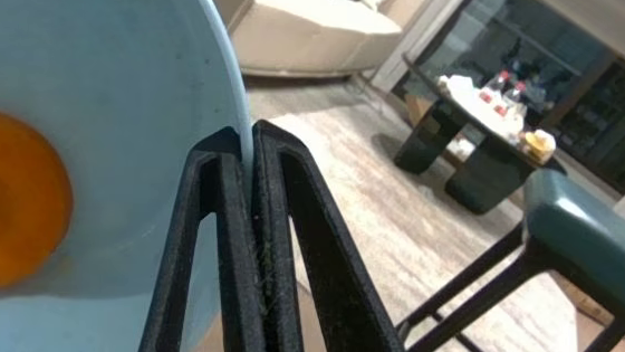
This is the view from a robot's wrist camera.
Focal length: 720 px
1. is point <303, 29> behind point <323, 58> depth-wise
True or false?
False.
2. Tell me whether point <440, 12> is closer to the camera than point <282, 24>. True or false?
False.
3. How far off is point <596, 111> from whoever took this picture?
5.01 metres.
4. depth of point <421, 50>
4.60 metres.
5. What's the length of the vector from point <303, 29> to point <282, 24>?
0.22 metres.
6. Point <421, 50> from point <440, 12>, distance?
0.25 metres.
